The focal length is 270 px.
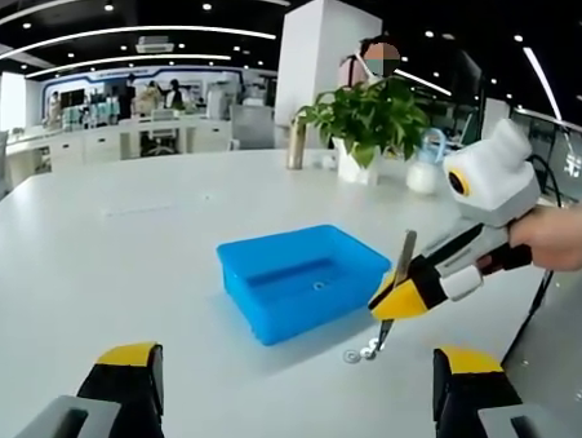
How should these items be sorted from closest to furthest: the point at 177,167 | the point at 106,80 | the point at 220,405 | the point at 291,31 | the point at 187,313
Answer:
the point at 220,405 → the point at 187,313 → the point at 177,167 → the point at 291,31 → the point at 106,80

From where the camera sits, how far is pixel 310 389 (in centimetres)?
19.8

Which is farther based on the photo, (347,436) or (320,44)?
(320,44)

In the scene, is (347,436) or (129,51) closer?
(347,436)

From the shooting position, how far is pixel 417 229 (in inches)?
20.65

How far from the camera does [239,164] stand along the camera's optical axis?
0.913 m

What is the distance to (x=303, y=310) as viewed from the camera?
24.4 centimetres

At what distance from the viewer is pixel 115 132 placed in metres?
1.994

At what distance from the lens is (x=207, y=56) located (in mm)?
4301

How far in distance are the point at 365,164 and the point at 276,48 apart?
4.727 m

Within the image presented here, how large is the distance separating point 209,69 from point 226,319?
5.305 metres

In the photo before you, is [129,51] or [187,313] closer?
[187,313]

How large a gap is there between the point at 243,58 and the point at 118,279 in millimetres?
5208

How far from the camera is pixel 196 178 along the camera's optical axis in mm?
735

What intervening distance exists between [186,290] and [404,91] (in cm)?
74.3

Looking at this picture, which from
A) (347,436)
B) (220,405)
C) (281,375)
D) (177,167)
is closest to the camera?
(347,436)

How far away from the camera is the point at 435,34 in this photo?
9.332 ft

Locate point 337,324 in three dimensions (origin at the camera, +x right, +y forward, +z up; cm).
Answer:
(5.0, 27.5, -11.4)

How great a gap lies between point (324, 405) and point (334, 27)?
3.369 meters

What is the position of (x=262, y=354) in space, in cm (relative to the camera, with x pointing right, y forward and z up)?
(-2.7, 23.2, -12.7)

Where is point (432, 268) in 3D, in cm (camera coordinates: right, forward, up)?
(11.7, 20.1, -4.1)

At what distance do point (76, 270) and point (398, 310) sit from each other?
1.344 feet

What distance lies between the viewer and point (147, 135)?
389.2cm
